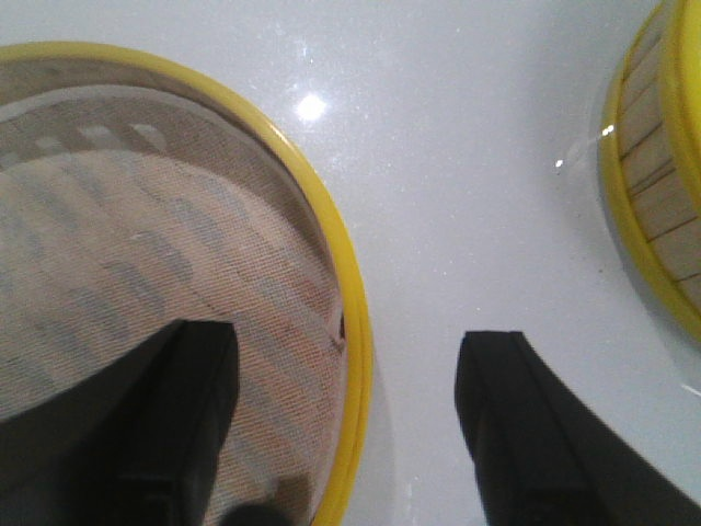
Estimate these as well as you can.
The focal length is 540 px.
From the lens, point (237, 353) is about 4.4 in away.
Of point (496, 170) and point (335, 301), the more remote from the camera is point (496, 170).
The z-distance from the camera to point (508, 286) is 9.1 in.
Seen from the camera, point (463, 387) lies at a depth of 4.2 in.
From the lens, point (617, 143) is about 8.9 in away.
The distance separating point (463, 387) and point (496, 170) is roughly 6.2 in.
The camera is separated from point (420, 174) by 9.7 in.
